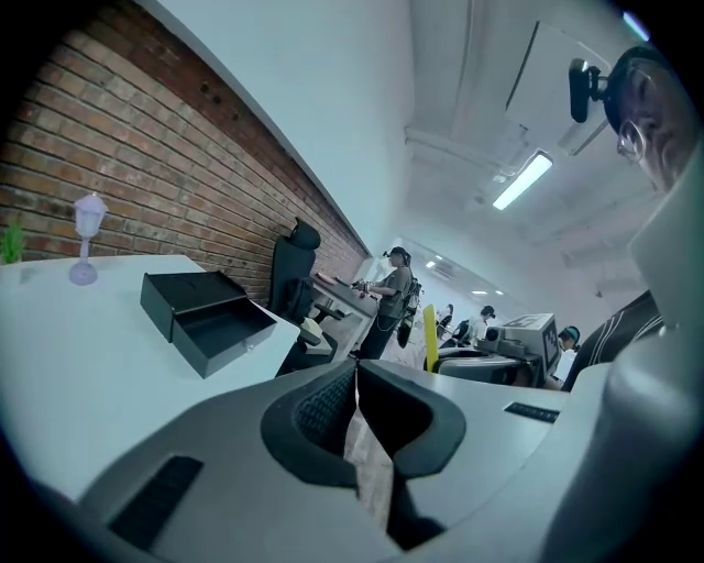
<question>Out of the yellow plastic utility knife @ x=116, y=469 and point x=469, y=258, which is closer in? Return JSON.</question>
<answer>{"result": null}</answer>
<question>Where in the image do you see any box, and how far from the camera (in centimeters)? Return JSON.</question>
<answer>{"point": [209, 318], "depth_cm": 33}</answer>
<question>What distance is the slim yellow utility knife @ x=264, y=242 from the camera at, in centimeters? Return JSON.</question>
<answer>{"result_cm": null}</answer>
